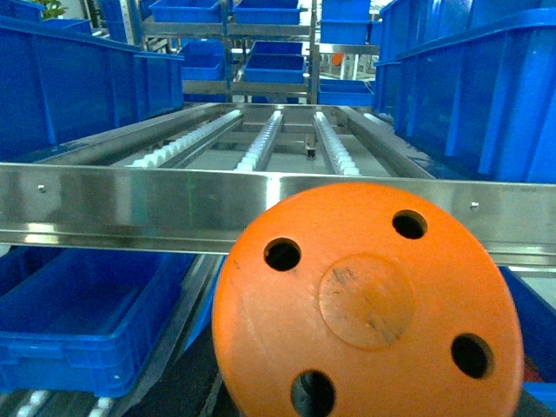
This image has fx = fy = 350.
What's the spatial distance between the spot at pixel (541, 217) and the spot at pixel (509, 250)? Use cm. About 4.6 cm.
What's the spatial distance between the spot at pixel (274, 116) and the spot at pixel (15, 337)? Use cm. About 84.3 cm.
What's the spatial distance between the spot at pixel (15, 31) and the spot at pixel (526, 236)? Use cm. About 65.7 cm.
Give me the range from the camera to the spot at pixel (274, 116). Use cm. Somewhere near 109.0 cm.
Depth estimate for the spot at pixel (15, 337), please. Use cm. Depth: 67.2 cm.
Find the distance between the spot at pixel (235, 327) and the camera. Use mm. Close to 69 mm.
